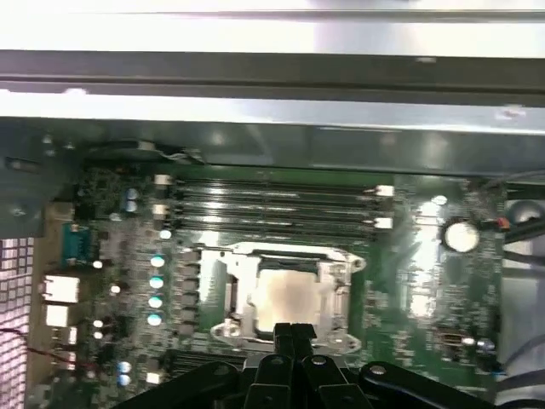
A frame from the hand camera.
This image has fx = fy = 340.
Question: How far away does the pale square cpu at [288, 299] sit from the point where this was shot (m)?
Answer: 0.231 metres.

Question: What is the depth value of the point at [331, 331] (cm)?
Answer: 23.0 centimetres.

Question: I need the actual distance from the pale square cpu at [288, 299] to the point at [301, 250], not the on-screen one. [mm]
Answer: 35 millimetres.

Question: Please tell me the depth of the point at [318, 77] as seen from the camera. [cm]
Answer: 8.8 centimetres.

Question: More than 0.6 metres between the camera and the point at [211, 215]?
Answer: No.

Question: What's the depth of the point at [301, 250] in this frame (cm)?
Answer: 23.5 centimetres.

